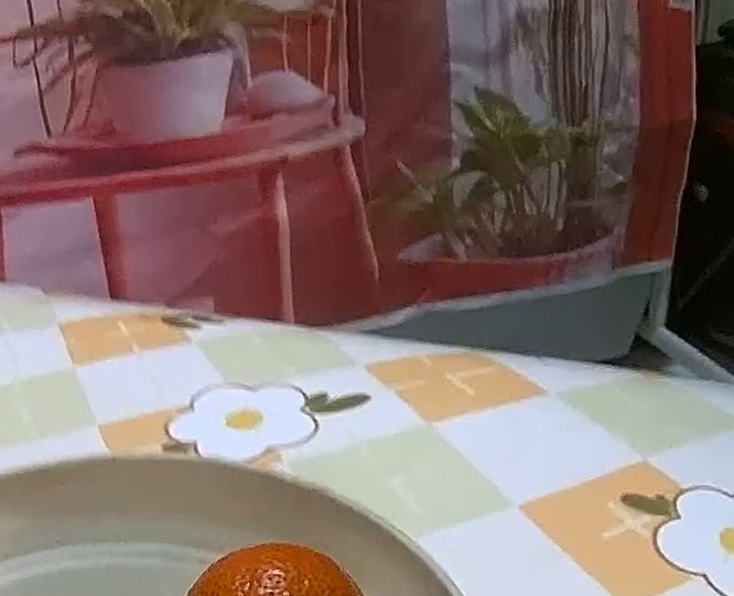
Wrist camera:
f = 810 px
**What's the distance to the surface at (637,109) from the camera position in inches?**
Around 41.7 in.

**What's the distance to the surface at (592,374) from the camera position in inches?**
Around 13.1 in.

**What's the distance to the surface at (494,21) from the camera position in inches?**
Around 37.0 in.

